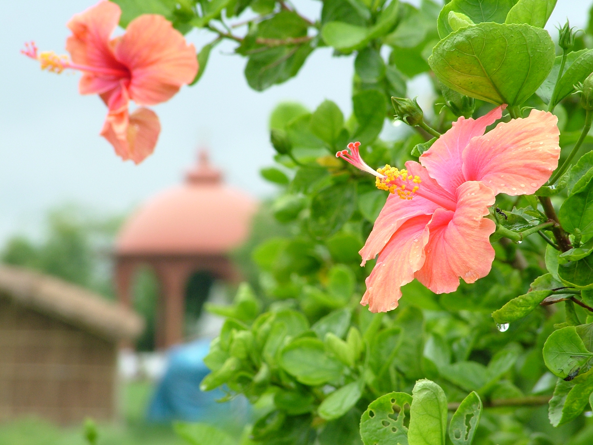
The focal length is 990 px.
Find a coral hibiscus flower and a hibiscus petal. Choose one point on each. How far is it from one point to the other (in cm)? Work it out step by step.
Coral hibiscus flower: at (451, 201), depth ≈ 48.6 cm
Hibiscus petal: at (459, 241), depth ≈ 48.0 cm
Offset in the image plane ≈ 2.0 cm
Depth offset = 48.6 − 48.0 = 0.6 cm
Total distance = √(offset in the image plane² + depth offset²) = √(2.0² + 0.6²) = 2.1 cm
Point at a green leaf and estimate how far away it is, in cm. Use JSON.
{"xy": [494, 61], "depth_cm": 48.3}
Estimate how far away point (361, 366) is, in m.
0.521
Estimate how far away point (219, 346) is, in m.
0.526
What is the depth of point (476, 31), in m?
0.481
